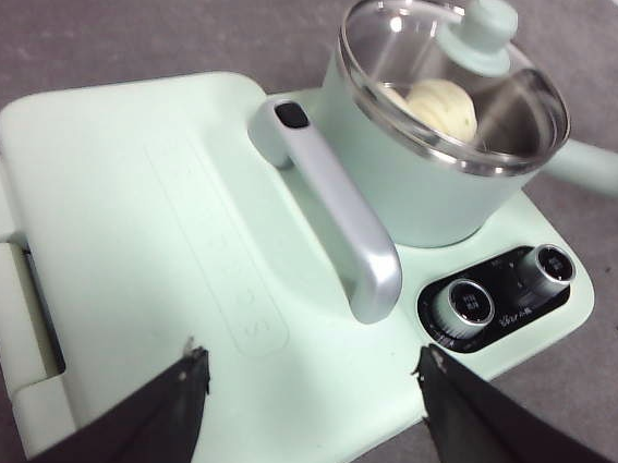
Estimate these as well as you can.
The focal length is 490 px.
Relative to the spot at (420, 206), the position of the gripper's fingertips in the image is lower.
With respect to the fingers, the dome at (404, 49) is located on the right.
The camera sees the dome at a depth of 36.6cm.
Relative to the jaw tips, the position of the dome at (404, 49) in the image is higher.
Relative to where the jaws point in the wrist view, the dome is 7.7cm up.
